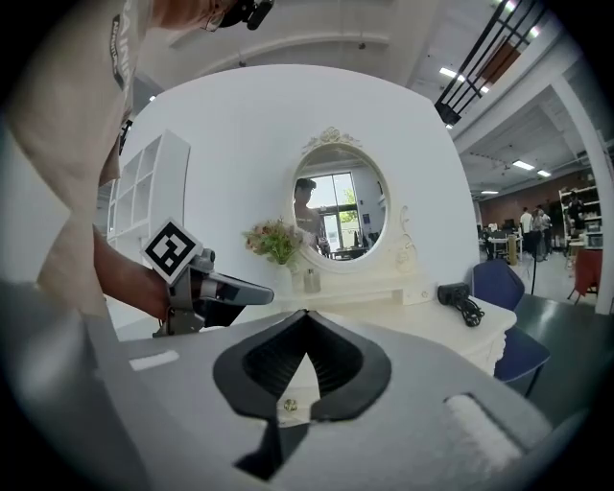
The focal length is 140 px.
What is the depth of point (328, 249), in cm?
67.8
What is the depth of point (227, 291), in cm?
16.8
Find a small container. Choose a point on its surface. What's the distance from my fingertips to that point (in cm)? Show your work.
Where the fingertips would meet: at (298, 312), depth ≈ 10.7 cm
Small container: at (312, 275), depth ≈ 57.1 cm
Forward = object depth - fingertip depth = 57.1 - 10.7 = 46.4 cm
Right of the fingertips ≈ 2.4 cm
Down from the fingertips ≈ 7.5 cm
Straight-line distance = √(forward² + right² + down²) = √(46.4² + 2.4² + 7.5²) = 47.1 cm
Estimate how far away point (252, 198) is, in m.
0.702
